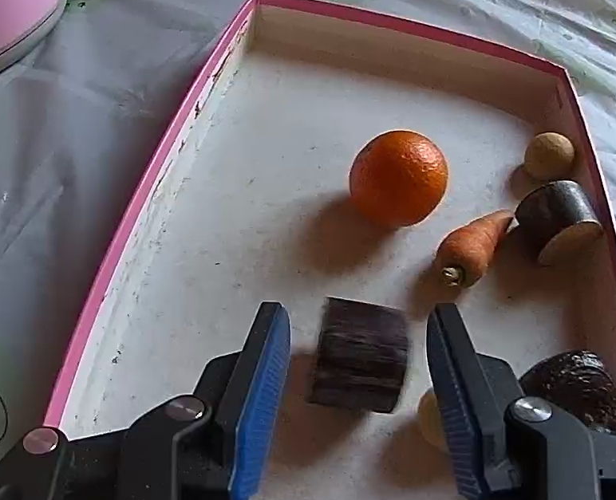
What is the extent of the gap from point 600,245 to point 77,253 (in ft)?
0.722

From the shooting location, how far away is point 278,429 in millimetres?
156

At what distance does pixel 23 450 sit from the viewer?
70mm

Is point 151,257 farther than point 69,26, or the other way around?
point 69,26

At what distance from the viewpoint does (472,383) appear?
0.283ft

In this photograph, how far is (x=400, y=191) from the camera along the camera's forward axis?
0.585ft

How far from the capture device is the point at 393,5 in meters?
0.306

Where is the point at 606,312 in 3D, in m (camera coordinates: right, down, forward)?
(0.120, 0.029, 0.173)

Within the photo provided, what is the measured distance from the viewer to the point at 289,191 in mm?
208

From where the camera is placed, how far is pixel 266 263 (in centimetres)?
18.9

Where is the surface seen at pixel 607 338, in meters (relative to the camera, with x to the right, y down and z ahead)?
(0.117, 0.039, 0.167)

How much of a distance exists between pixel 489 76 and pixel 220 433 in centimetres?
24.6

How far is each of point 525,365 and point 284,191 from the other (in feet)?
0.401

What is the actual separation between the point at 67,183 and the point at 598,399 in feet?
0.759

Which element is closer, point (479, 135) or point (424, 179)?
point (424, 179)

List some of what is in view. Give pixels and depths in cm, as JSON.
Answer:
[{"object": "small tan ball", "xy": [550, 155], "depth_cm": 21.3}, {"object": "pink-rimmed tray", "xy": [165, 187], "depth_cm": 19.0}, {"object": "carrot", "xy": [474, 245], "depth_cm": 18.0}, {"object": "dark purple chunk", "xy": [361, 364], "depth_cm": 13.4}, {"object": "dark fruit", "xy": [572, 383], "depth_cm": 14.1}]

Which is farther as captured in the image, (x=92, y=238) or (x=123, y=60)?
(x=123, y=60)

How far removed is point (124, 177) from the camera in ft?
0.683
